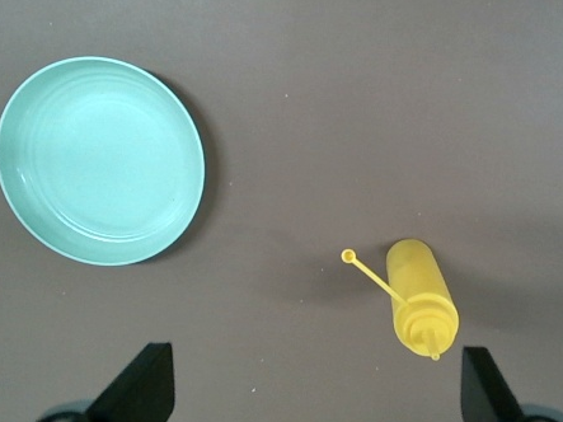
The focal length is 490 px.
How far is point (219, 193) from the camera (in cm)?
48.7
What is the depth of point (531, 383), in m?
0.52
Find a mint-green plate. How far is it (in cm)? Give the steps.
Position in the image: (101, 155)
Edge pixels: (22, 83), (176, 237)
Apparent span = √((176 − 22)² + (237 − 83)²) = 218 px
True span ≈ 19.8 cm
Depth = focal length × true span ÷ apparent span = 490 × 19.8 ÷ 218 = 44.5 cm
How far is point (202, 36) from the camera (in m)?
0.46
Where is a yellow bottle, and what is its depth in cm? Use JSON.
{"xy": [425, 315], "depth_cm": 34.4}
